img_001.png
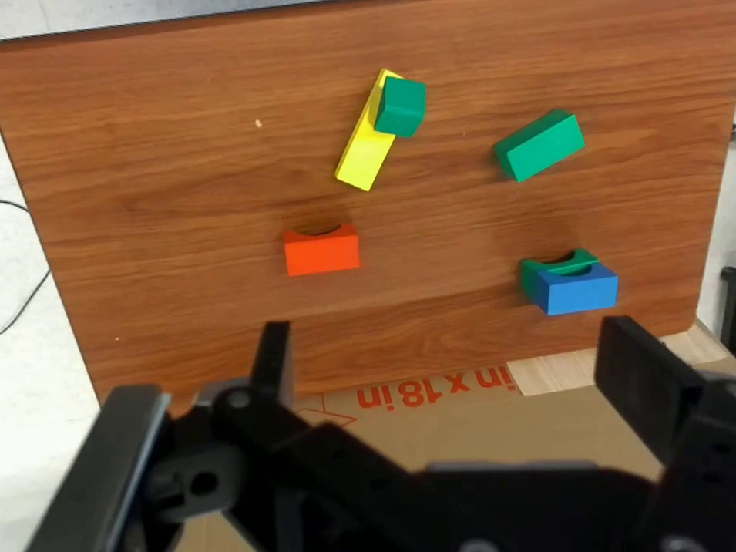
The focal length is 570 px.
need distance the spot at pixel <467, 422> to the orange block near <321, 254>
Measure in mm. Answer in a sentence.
That's roughly 205 mm.
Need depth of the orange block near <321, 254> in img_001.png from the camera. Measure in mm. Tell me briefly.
Somewhere near 472 mm.
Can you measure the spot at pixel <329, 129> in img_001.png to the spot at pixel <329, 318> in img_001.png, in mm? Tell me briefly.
About 173 mm apart.
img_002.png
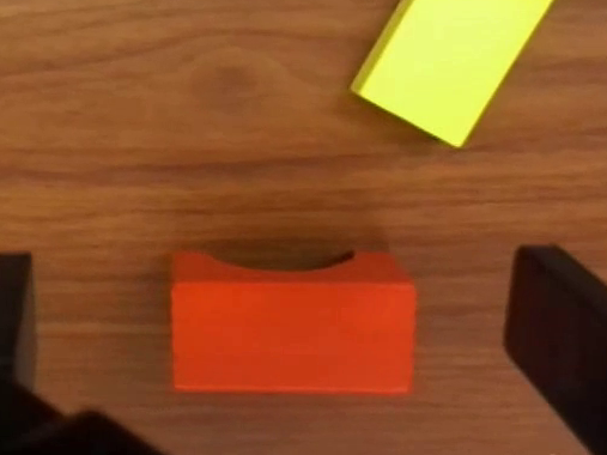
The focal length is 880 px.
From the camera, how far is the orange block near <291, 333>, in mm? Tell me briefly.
Maybe 226 mm.
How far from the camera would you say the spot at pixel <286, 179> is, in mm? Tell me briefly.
252 mm.
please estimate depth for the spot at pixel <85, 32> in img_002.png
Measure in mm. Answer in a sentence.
It's about 237 mm away.
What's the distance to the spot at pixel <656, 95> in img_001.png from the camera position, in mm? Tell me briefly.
Maybe 477 mm.
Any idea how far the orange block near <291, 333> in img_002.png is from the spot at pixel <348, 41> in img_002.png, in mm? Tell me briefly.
Somewhere around 81 mm.
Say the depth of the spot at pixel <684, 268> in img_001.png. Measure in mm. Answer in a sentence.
I'd say 556 mm.
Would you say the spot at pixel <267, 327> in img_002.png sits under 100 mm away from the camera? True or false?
False.
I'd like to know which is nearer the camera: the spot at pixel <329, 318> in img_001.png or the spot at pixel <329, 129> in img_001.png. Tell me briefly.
Closer: the spot at pixel <329, 129> in img_001.png
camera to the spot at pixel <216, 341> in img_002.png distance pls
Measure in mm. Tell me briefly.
Looks like 225 mm.
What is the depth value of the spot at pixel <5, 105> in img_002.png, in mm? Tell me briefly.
About 239 mm.
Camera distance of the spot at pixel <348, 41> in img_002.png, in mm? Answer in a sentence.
Its depth is about 245 mm.
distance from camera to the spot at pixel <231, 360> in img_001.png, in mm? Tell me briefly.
Looks like 529 mm.
